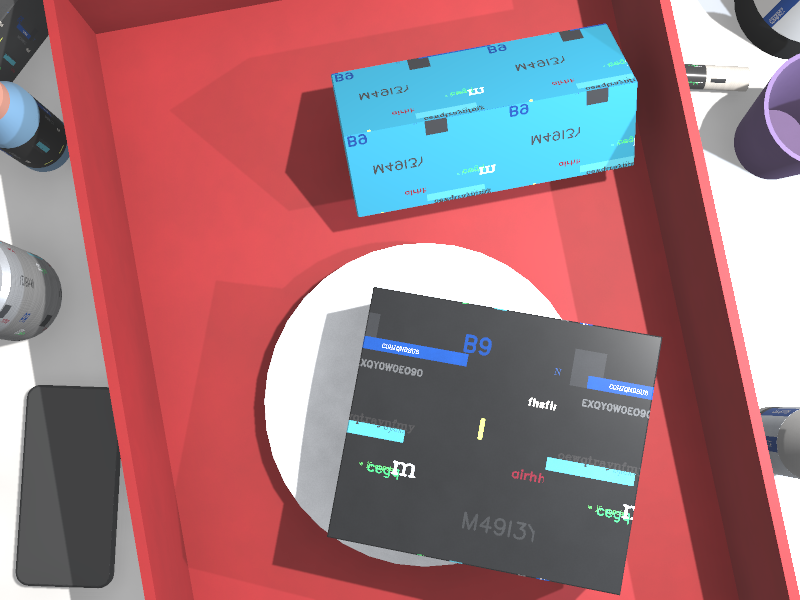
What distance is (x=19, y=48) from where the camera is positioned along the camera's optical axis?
0.829 metres

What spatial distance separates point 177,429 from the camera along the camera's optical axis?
82.9 cm

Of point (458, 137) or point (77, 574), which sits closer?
point (458, 137)

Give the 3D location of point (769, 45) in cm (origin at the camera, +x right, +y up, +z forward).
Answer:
(27.5, 18.9, 84.6)

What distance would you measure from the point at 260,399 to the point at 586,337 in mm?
249

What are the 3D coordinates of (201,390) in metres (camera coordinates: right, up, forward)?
(-0.145, -0.066, 0.832)

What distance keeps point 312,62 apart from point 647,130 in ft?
0.831

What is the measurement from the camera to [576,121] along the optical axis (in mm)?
766

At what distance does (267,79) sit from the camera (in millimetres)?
852

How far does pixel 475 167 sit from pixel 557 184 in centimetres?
9.4

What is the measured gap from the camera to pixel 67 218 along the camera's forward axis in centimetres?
84.5

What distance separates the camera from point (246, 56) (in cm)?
85.4

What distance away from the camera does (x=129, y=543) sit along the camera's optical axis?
82.5 centimetres

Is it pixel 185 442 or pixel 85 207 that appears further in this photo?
pixel 185 442

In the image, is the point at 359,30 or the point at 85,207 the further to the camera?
the point at 359,30

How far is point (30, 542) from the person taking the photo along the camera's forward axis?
816 millimetres

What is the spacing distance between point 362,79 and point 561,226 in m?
0.185
